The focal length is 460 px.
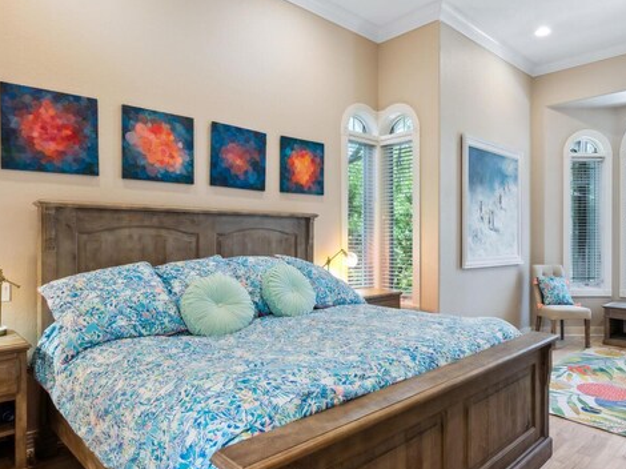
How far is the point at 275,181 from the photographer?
3914 mm

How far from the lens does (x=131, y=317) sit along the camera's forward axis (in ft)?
7.60

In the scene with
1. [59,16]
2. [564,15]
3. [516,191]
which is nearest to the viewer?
[59,16]

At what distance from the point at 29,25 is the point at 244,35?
1461mm

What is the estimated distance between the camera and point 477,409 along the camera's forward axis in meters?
1.95

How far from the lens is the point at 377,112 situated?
4.75 m

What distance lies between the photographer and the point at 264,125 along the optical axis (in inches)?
152

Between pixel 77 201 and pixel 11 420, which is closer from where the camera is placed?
pixel 11 420

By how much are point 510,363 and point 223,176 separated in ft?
7.95

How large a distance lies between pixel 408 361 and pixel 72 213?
2136mm

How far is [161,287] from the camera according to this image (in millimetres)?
2549

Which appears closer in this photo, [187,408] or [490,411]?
[187,408]

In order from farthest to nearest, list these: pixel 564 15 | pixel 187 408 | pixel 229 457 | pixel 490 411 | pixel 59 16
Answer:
pixel 564 15 → pixel 59 16 → pixel 490 411 → pixel 187 408 → pixel 229 457

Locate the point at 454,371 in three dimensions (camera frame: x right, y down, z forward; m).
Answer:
(0.58, 0.56, 1.83)

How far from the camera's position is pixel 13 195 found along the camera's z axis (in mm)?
2766

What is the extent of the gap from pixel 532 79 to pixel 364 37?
2378 mm

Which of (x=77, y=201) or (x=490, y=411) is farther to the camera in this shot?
(x=77, y=201)

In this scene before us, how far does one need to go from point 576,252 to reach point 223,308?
16.0ft

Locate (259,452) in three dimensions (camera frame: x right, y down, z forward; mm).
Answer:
(-130, 539, 1144)

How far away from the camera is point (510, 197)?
5.03 m

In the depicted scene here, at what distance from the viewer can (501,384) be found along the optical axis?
2.10 metres

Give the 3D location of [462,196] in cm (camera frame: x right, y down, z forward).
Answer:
(147, -37, 438)

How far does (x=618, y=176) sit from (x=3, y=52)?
239 inches
